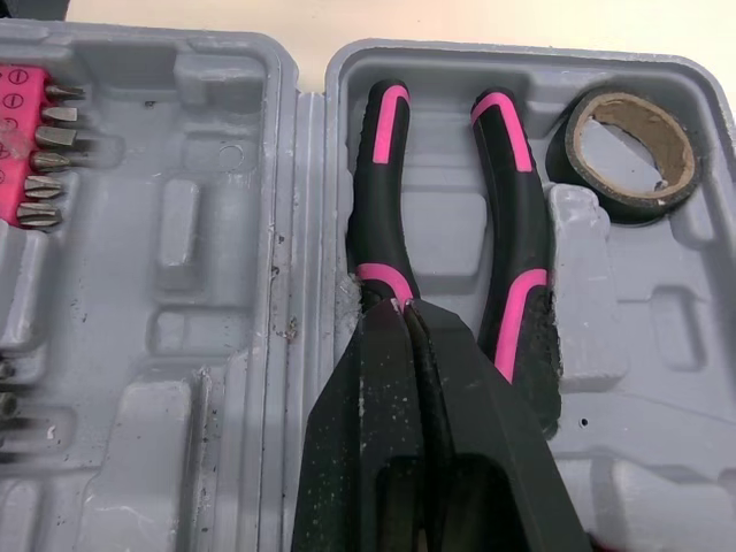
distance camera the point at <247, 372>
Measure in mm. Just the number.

100

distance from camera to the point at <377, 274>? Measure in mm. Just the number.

111

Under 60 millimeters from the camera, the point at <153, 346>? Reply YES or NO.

NO

